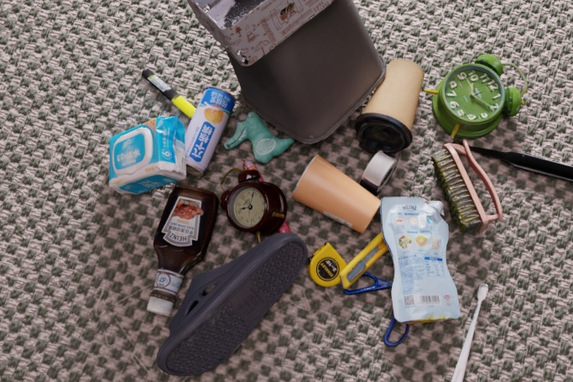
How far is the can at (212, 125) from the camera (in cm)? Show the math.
Edge pixels: (223, 90), (188, 167)
True size parallel to the image plane ≈ 13.3 cm
Size in pixels = √((223 - 188)² + (167 - 90)²) = 85 px
Focal length ≈ 770 px
Distance = focal length · true size / size in pixels = 770 · 13.3 / 85 = 120.5 cm
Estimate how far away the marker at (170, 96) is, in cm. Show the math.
Edge pixels: (143, 70), (193, 114)
True size parallel to the image plane ≈ 10.8 cm
Size in pixels = √((193 - 143)² + (114 - 70)²) = 67 px
Distance = focal length · true size / size in pixels = 770 · 10.8 / 67 = 124.1 cm
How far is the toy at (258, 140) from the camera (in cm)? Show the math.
Edge pixels: (238, 123), (282, 153)
True size parallel to the image plane ≈ 8.5 cm
Size in pixels = √((282 - 238)² + (153 - 123)²) = 53 px
Distance = focal length · true size / size in pixels = 770 · 8.5 / 53 = 123.5 cm
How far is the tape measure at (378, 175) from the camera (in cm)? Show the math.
Edge pixels: (388, 154), (366, 189)
True size parallel to the image plane ≈ 6.3 cm
Size in pixels = √((388 - 366)² + (189 - 154)²) = 41 px
Distance = focal length · true size / size in pixels = 770 · 6.3 / 41 = 118.3 cm
